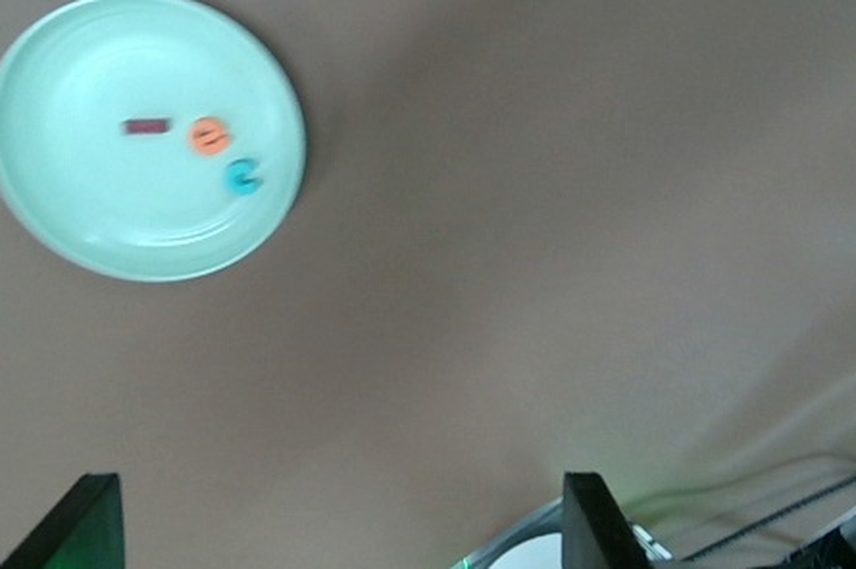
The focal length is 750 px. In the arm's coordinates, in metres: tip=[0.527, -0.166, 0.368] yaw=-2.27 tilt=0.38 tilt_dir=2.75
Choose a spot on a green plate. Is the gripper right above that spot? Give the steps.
Green plate: at (89, 220)
Spot straight below the gripper: (308, 61)
Gap right in the picture: about -0.156 m
Gap up in the picture: about -0.099 m
Picture right, in the arm's axes = (cos(yaw), sin(yaw)) = (cos(-2.27), sin(-2.27)) = (-0.644, -0.765)
Picture up, in the arm's axes = (-sin(yaw), cos(yaw)) = (0.765, -0.644)
Move = gap right * picture right + gap up * picture up = -0.156 * (-0.644, -0.765) + (-0.099) * (0.765, -0.644) = (0.025, 0.183) m
New position = tip + move = (0.527, -0.166) + (0.025, 0.183) = (0.552, 0.017) m
Length of the move = sqrt(0.025^2 + 0.183^2) = 0.185 m
Lined up (within 0.02 m)? 0.185 >= 0.02, so no
